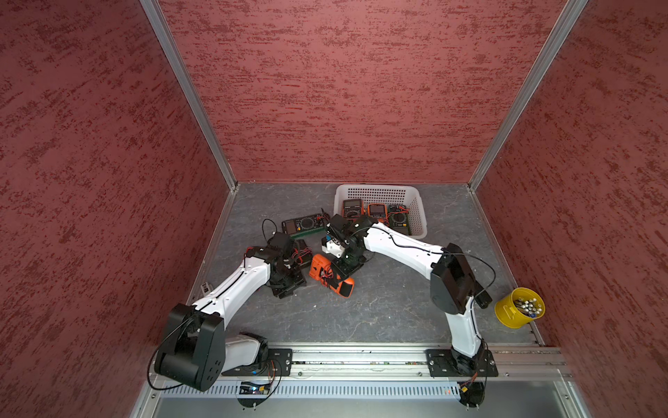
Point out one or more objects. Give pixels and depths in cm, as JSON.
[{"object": "yellow cup with batteries", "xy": [517, 309], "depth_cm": 74.9}]
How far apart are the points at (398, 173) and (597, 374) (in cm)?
91.5
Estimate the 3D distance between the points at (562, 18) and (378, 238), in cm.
85.3
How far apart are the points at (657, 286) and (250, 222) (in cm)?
120.5
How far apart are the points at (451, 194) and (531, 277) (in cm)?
45.7
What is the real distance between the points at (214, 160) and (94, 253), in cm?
62.7
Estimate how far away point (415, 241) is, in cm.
56.4
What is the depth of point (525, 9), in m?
0.733
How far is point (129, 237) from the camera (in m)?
0.664
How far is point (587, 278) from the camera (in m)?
0.694
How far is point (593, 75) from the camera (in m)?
0.678
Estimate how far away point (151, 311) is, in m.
0.747
